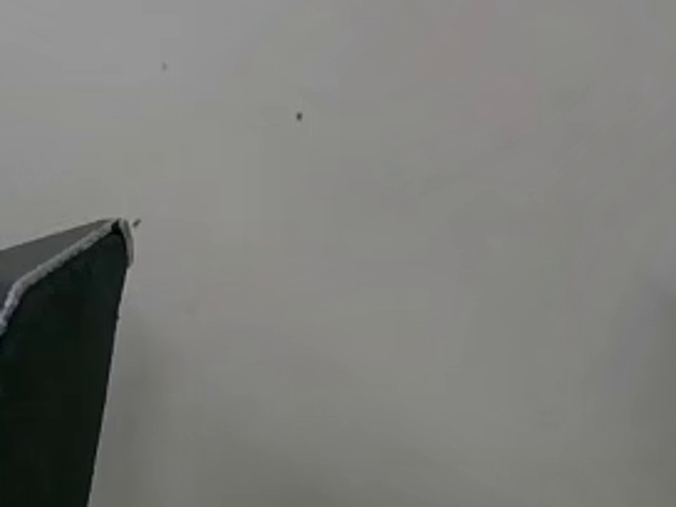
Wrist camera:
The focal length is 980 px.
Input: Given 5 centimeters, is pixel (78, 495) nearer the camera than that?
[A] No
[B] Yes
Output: A
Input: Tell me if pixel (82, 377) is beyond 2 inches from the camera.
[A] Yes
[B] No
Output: A
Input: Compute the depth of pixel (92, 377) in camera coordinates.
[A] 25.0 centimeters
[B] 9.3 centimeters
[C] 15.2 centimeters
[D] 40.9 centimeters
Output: B
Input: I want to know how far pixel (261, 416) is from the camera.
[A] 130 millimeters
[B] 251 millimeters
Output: A
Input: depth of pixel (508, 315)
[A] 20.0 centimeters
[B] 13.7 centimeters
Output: B
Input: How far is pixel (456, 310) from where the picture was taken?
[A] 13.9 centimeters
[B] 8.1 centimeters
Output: A
